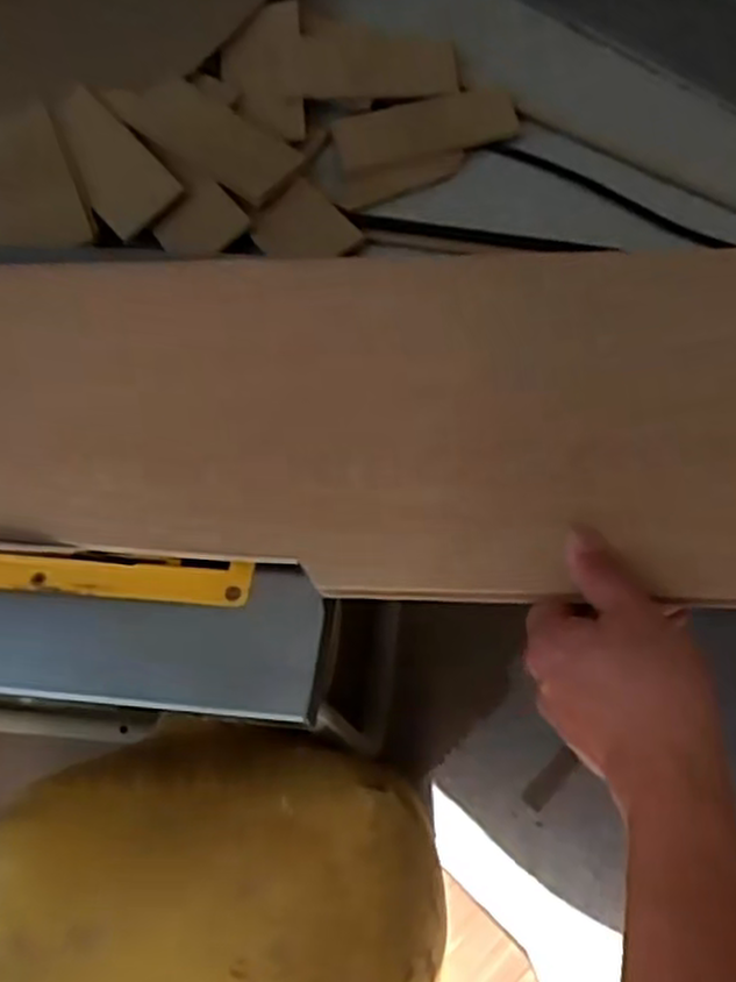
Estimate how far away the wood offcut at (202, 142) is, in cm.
95.8
